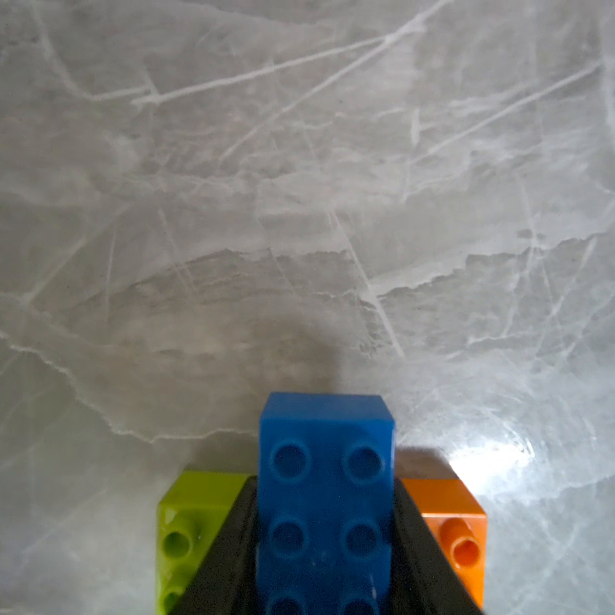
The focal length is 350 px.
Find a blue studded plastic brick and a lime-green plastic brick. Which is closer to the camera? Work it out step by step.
Blue studded plastic brick: at (325, 436), depth ≈ 7.7 cm
Lime-green plastic brick: at (191, 513), depth ≈ 10.1 cm
Compare the depths: 7.7 < 10.1
Answer: blue studded plastic brick
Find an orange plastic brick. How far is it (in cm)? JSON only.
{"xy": [448, 505], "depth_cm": 10.4}
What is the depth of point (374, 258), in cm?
11.6
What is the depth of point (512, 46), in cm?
11.3
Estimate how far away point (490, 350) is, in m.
0.12
